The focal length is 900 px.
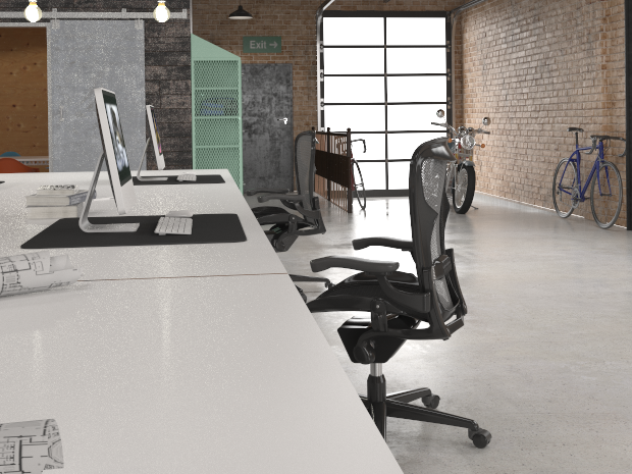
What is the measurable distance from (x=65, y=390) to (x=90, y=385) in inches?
1.4

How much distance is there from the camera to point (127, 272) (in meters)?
2.29

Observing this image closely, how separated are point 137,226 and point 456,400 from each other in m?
1.51

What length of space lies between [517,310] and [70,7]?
6.01m

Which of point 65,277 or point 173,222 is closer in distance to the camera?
point 65,277

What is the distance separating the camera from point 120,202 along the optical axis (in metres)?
2.93

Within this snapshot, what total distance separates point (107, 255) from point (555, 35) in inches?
369

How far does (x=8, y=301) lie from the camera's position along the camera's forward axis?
1.95 m

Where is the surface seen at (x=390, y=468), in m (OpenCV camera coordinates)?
(0.08, 0.24, 1.00)

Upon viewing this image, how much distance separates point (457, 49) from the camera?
1487 cm

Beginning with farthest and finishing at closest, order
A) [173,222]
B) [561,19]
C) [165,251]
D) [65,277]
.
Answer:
1. [561,19]
2. [173,222]
3. [165,251]
4. [65,277]

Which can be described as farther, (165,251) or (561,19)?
(561,19)

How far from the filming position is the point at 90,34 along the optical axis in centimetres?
925

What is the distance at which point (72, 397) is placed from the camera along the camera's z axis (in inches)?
50.0

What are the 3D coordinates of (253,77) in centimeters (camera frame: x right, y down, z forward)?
(-102, -257, 1446)

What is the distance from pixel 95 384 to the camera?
1.33m

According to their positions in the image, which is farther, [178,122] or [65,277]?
[178,122]

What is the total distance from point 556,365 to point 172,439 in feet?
11.2

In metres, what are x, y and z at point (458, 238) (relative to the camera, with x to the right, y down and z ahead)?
(1.37, 0.01, 8.76)

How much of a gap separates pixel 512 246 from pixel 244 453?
24.1 feet

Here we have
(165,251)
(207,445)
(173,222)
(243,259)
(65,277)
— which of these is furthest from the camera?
(173,222)

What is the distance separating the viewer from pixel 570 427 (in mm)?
3425

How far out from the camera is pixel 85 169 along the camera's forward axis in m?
9.42
